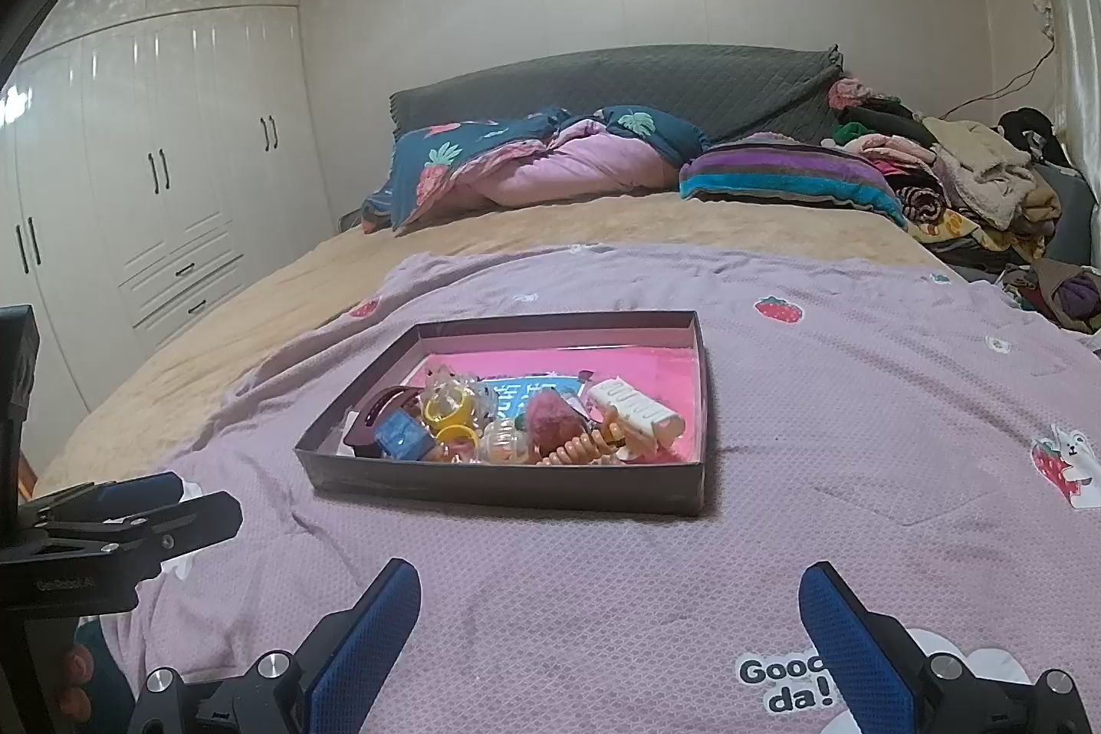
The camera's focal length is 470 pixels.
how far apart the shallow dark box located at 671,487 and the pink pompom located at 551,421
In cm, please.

8.5cm

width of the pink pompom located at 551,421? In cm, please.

3.1cm

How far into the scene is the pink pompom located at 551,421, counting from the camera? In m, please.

0.294m

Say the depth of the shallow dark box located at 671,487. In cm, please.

27.1cm

